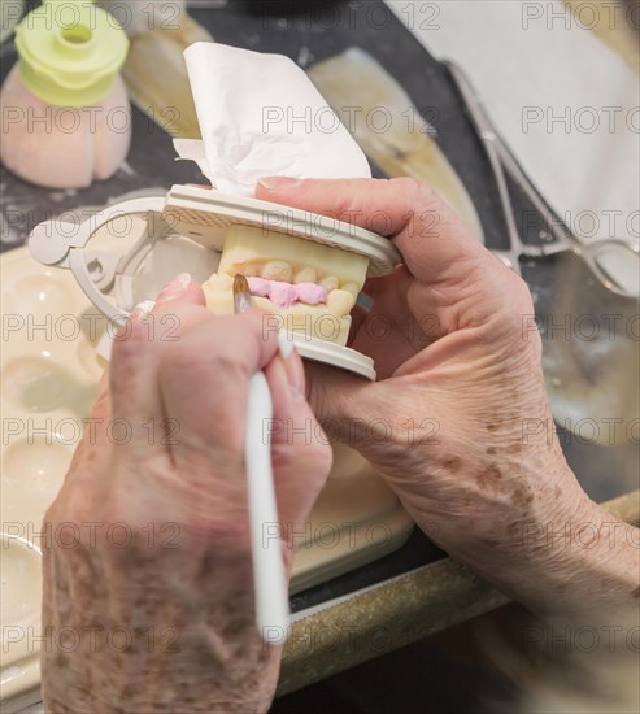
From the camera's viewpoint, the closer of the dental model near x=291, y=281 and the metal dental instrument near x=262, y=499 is the metal dental instrument.
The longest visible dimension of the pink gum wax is 3 centimeters.
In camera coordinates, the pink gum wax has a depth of 56 centimeters.
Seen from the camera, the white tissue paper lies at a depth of 60 centimeters.
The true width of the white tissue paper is 6 centimeters.
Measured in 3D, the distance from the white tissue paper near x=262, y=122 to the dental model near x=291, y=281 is 7 centimeters.
